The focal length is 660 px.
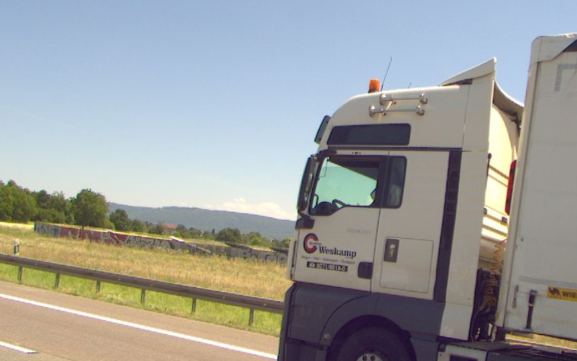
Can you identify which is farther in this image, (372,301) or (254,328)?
(254,328)

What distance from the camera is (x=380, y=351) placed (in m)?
7.07

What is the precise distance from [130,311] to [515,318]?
1245 cm

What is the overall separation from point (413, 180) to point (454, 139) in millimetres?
644

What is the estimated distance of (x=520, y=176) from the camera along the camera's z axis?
6555 millimetres

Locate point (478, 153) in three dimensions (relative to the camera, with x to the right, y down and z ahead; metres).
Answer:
(2.01, -0.28, 6.90)

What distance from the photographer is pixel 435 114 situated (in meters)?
7.22

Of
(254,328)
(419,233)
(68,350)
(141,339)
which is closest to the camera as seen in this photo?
(419,233)

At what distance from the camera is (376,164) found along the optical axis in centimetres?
748

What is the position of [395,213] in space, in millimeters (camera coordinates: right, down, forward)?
(1226, 344, 7453)

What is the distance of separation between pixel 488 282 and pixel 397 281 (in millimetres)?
1062

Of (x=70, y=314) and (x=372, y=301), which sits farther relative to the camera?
(x=70, y=314)

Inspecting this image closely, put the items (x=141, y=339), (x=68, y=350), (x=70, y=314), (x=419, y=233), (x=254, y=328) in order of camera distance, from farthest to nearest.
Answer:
1. (x=254, y=328)
2. (x=70, y=314)
3. (x=141, y=339)
4. (x=68, y=350)
5. (x=419, y=233)

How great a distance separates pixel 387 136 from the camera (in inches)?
303

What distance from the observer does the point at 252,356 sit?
36.5 ft

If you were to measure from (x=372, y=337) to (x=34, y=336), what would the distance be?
5.81m

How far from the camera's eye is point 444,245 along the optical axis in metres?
6.94

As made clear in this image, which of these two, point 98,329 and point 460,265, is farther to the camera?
point 98,329

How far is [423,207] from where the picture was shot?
23.7ft

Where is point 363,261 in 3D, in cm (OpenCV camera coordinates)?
(87, 89, 753)

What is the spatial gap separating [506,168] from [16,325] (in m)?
8.60

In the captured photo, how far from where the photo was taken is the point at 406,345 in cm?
749

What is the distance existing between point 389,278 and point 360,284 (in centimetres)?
39
